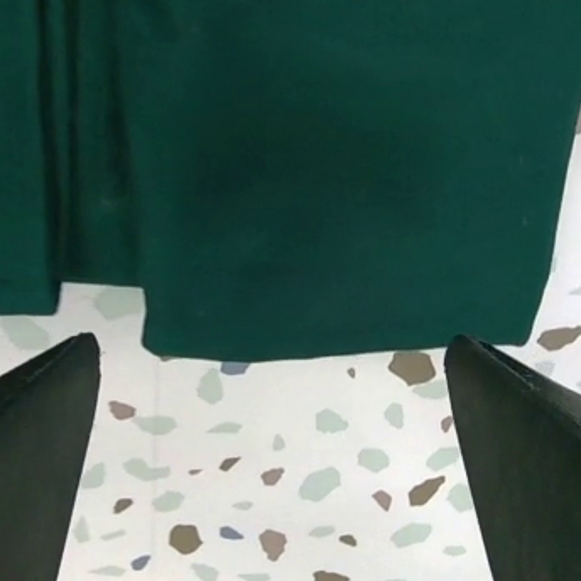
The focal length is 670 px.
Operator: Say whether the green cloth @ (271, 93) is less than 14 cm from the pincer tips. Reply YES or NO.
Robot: YES.
